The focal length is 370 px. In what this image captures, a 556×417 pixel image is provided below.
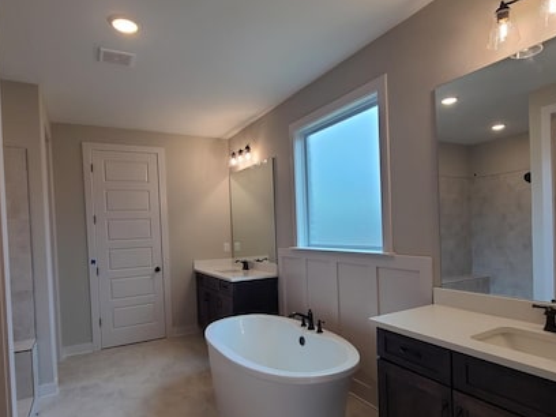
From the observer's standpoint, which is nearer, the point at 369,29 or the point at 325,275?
the point at 369,29

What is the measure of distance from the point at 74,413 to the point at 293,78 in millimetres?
3176

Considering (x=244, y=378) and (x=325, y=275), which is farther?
(x=325, y=275)

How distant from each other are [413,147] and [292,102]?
1.59m

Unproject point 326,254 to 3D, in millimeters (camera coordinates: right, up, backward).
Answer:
(416, -398, -3090)

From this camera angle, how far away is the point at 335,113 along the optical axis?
303 centimetres

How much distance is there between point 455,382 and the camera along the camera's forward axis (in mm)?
1443

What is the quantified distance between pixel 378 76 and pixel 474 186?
1.02 meters

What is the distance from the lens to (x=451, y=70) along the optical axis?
205 centimetres

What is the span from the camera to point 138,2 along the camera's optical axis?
7.01ft

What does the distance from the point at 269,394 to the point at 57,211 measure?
328 centimetres

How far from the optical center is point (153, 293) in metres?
4.52

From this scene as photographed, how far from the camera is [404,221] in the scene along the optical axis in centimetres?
234

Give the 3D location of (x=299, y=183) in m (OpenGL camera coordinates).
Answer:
(0.21, 0.22, -3.51)

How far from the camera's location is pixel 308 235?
3.51 m

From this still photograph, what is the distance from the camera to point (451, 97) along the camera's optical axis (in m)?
2.06

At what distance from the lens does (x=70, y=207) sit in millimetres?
4180

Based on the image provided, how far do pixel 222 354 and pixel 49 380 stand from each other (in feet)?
5.77

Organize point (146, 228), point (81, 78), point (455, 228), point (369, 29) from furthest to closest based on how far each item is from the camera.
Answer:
1. point (146, 228)
2. point (81, 78)
3. point (369, 29)
4. point (455, 228)

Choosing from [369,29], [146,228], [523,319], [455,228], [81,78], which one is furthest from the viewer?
[146,228]

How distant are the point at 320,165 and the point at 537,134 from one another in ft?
6.07

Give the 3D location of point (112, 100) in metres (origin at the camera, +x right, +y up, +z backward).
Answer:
(-1.54, 1.00, -3.59)
